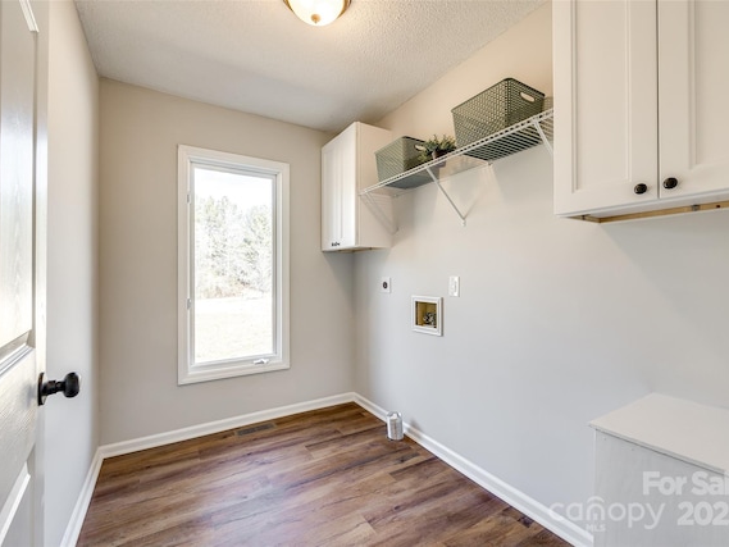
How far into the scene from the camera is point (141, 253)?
8.14 feet

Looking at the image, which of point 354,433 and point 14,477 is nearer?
point 14,477

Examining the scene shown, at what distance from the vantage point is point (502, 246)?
193cm

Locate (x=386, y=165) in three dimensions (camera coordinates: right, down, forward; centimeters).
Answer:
(15, -76, 245)

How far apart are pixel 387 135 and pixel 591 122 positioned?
5.89ft

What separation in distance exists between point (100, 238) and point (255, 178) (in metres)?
1.20

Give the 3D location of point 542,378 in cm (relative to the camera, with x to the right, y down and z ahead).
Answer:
(89, 53, 174)

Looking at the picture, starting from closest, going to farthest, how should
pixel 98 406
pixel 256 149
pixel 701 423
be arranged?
1. pixel 701 423
2. pixel 98 406
3. pixel 256 149

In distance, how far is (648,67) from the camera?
107 centimetres

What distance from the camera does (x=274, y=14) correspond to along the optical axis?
5.84 feet

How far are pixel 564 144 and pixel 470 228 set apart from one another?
0.87 m

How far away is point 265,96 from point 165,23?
0.80 metres

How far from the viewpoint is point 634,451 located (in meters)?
1.03

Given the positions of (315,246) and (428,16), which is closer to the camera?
(428,16)

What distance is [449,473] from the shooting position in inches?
84.8

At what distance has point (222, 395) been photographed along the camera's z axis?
109 inches

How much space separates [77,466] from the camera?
68.6 inches

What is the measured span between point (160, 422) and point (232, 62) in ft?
8.27

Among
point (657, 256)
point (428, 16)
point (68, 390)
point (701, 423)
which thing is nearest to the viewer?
point (68, 390)

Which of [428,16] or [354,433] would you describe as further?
[354,433]

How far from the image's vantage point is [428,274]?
8.01 feet

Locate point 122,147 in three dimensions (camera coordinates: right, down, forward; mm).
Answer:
(-1682, -872, 2427)

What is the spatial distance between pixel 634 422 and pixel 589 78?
46.2 inches
